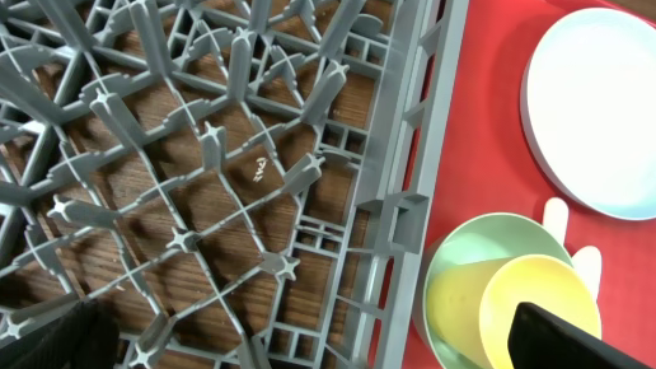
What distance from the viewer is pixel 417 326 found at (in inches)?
10.61

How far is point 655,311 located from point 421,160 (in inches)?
11.61

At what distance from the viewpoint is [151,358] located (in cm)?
17.5

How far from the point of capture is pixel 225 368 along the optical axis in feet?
0.855

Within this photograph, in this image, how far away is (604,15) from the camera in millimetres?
364

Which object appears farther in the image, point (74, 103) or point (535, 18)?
point (535, 18)

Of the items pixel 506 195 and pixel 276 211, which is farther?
pixel 506 195

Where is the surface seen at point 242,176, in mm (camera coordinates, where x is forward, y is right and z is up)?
(287, -60, 6)

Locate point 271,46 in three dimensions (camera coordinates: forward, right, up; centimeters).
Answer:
(29.1, -4.1, 9.8)

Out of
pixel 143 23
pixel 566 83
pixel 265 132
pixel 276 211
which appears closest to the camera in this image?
pixel 143 23

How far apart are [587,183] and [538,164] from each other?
4.7cm

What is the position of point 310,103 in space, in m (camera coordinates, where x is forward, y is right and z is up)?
(0.257, -0.011, 0.050)

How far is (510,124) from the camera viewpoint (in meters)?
0.348

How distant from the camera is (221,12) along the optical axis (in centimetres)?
29.5

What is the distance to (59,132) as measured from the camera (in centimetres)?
24.7

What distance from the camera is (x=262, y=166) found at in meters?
0.292

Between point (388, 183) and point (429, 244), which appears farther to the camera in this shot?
point (429, 244)

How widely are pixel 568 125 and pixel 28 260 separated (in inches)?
16.24

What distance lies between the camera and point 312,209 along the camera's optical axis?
0.295m

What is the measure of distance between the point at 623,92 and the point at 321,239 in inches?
12.29

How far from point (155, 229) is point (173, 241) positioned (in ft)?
0.046

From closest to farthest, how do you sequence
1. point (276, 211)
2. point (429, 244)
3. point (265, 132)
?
point (265, 132) → point (276, 211) → point (429, 244)

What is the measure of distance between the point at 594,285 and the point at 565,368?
312 mm
